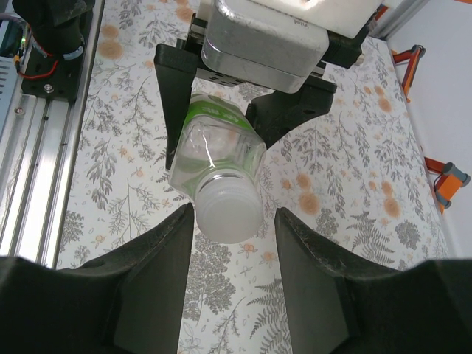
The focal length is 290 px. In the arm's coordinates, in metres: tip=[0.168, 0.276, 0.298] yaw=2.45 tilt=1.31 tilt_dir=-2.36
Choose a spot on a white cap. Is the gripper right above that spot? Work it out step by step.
White cap: pixel (228, 203)
Going straight down, the gripper lands at: (234, 213)
Offset right in the picture ≈ -0.008 m
Offset up in the picture ≈ -0.001 m
Picture right, in the arm's axes = (cos(yaw), sin(yaw)) = (cos(2.45), sin(2.45)) = (-0.770, 0.638)
Picture up, in the arm's axes = (-sin(yaw), cos(yaw)) = (-0.638, -0.770)
Move = offset right × picture right + offset up × picture up = -0.008 × (-0.770, 0.638) + (-0.001) × (-0.638, -0.770) = (0.007, -0.004) m
New position = tip + move = (0.168, 0.276) + (0.007, -0.004) = (0.175, 0.272) m
Length of the move = √(0.007² + (-0.004)²) = 0.008 m
Lined up (within 0.02 m)? 0.008 < 0.02, so yes
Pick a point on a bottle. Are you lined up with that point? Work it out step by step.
Bottle: pixel (220, 153)
Going straight down, the gripper lands at: (234, 213)
Offset right in the picture ≈ -0.007 m
Offset up in the picture ≈ 0.034 m
Picture right, in the arm's axes = (cos(yaw), sin(yaw)) = (cos(2.45), sin(2.45)) = (-0.770, 0.638)
Picture up, in the arm's axes = (-sin(yaw), cos(yaw)) = (-0.638, -0.770)
Move = offset right × picture right + offset up × picture up = -0.007 × (-0.770, 0.638) + 0.034 × (-0.638, -0.770) = (-0.016, -0.031) m
New position = tip + move = (0.168, 0.276) + (-0.016, -0.031) = (0.152, 0.245) m
Length of the move = √((-0.016)² + (-0.031)²) = 0.035 m
Lined up (within 0.02 m)? 0.035 ≥ 0.02, so no
